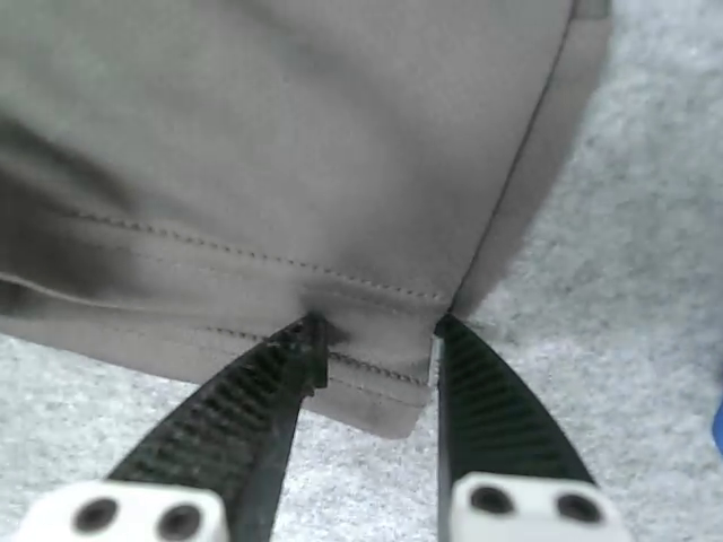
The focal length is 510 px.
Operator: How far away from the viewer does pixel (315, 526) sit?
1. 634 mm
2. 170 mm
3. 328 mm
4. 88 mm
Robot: 2
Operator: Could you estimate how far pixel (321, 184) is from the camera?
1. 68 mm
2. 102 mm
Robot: 2
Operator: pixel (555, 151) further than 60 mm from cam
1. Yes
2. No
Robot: 1
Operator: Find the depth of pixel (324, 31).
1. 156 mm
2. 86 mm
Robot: 2
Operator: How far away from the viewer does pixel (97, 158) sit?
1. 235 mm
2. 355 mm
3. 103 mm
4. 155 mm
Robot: 3
